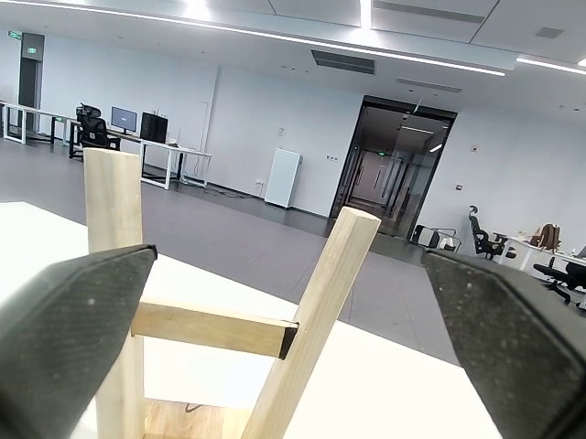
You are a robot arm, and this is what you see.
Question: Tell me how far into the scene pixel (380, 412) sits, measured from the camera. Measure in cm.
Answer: 32.1

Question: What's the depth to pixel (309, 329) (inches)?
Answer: 7.7

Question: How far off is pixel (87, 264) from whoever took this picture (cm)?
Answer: 6.4

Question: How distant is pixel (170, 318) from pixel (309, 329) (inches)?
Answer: 3.7

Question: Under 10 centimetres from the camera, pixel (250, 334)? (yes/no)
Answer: No

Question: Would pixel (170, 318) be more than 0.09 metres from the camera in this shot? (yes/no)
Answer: Yes

